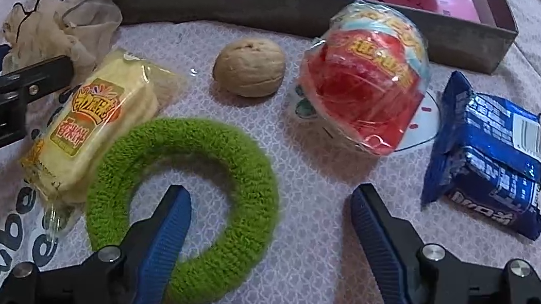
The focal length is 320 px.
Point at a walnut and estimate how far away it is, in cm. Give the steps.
Position in the image: (250, 68)
Opposite edges: (215, 59), (284, 75)
Apparent size = sqrt((284 - 215)^2 + (75 - 59)^2) = 71 px
Real size: about 3.3 cm
Depth = focal length * real size / apparent size = 320 * 3.3 / 71 = 14.9 cm
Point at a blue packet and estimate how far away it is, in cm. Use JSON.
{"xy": [487, 155], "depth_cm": 10.8}
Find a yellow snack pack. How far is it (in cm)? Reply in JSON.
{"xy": [96, 130], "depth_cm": 12.3}
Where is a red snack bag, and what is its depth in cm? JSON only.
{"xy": [364, 83], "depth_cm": 11.0}
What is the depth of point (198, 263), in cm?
9.2
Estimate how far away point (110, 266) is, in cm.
6.7
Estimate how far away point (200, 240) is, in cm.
11.2
